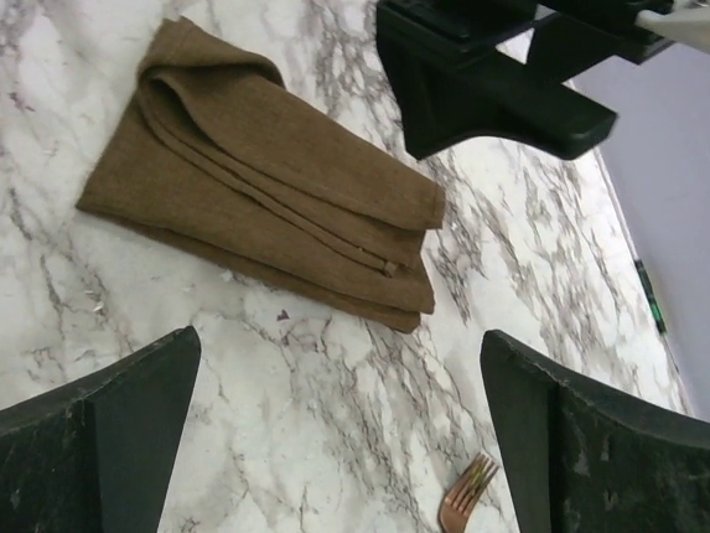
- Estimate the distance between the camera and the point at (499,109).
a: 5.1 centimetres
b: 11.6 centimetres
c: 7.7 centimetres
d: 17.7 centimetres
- d
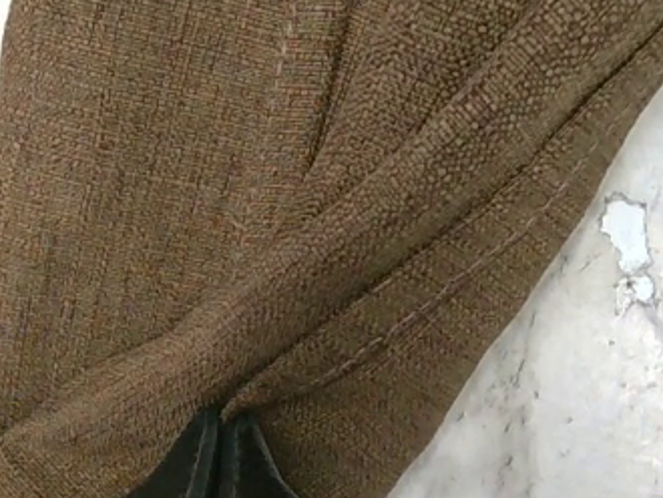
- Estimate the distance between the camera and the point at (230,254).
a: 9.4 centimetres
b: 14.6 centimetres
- b
